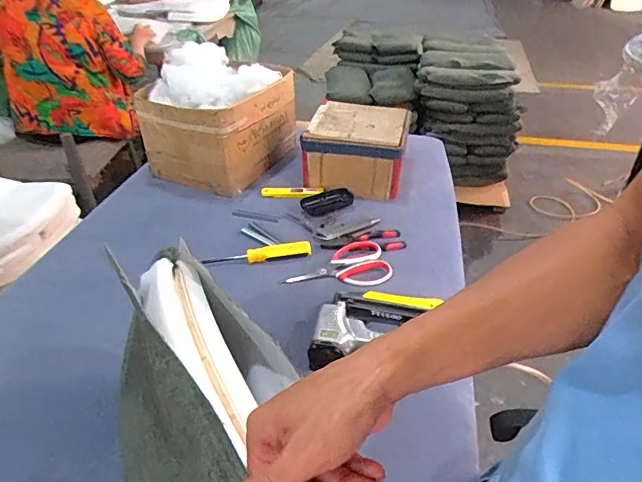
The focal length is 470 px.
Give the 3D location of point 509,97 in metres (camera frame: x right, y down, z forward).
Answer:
(0.862, -0.656, 2.127)

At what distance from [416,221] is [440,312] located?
25.30 inches

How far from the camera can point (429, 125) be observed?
2.220m

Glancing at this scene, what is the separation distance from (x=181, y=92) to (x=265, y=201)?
0.317 m

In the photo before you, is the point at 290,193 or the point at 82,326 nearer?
the point at 82,326

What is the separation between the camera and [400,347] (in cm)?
30.4

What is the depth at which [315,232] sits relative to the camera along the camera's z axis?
909mm

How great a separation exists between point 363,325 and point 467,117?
172.5cm

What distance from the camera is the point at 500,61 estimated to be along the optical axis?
228.1cm

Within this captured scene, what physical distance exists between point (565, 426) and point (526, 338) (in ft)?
0.190

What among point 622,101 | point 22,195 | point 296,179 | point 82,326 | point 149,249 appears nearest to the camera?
point 82,326

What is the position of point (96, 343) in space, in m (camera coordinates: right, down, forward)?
(-0.329, 0.150, 0.684)

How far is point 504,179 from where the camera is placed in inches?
93.60

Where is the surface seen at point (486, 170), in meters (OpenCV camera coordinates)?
(0.834, -0.355, 2.355)

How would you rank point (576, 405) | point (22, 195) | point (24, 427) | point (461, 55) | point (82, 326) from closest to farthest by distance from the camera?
point (576, 405)
point (24, 427)
point (82, 326)
point (22, 195)
point (461, 55)

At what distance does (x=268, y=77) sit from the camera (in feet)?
3.511

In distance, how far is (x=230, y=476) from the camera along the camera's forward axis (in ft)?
1.001

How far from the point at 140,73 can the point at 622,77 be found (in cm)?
213.3

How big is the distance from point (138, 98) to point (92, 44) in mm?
1141

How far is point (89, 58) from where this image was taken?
1984 mm

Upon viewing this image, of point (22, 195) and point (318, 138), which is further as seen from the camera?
point (22, 195)

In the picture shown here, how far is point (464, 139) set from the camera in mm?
2323

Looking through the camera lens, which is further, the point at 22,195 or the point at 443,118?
the point at 443,118
